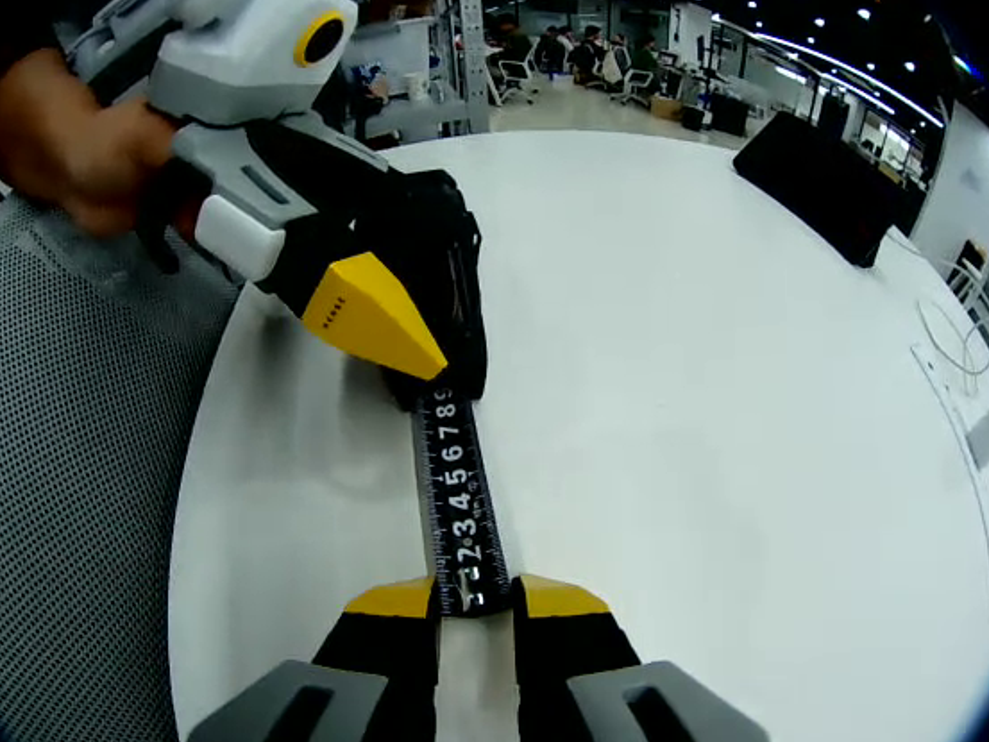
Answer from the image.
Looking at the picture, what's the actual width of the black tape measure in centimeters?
2.4
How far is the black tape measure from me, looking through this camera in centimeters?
11.5
